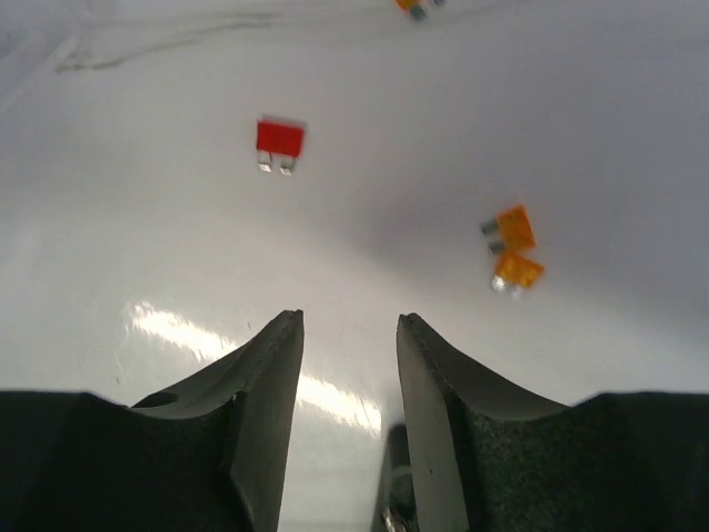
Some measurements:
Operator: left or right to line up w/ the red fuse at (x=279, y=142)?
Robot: left
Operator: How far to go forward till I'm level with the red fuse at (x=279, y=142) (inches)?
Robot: 2.9
